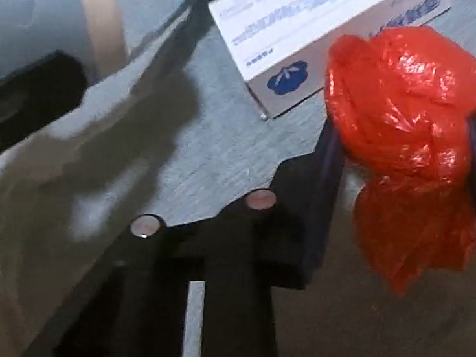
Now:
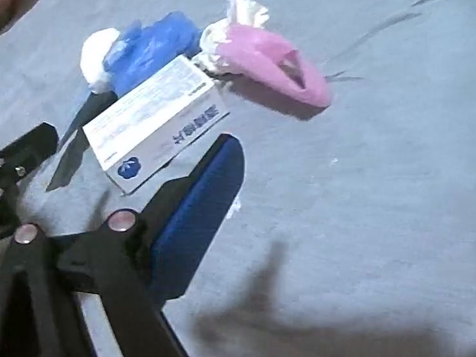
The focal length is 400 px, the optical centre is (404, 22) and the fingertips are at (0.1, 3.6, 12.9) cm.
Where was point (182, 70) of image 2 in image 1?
out of view
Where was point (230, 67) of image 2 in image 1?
out of view
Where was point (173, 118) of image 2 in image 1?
[379, 5]
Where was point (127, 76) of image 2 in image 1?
out of view
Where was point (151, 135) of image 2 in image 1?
[338, 29]
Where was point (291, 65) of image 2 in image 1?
out of view
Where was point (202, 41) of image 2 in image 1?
out of view
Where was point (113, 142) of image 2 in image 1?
[263, 33]
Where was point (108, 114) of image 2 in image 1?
out of view
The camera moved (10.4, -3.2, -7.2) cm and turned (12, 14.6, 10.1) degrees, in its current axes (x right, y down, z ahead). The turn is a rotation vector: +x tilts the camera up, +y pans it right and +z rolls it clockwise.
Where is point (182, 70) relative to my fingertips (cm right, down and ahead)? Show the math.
In image 1: out of view, so can't triangulate
Estimated depth ≈ 25.8 cm
Right of the camera ≈ -16.2 cm
Down from the camera ≈ 3.5 cm
Offset = (right, down, depth) - fingertips = (-16.2, 3.5, 25.8) - (0.1, 3.6, 12.9) = (-16.3, -0.1, 12.9) cm
Between the fingers? no
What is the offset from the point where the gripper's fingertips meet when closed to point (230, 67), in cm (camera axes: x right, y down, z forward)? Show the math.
In image 1: out of view, so can't triangulate
Estimated depth ≈ 27.7 cm
Right of the camera ≈ -13.0 cm
Down from the camera ≈ 3.4 cm
Offset = (right, down, depth) - fingertips = (-13.0, 3.4, 27.7) - (0.1, 3.6, 12.9) = (-13.1, -0.2, 14.8) cm
Between the fingers? no
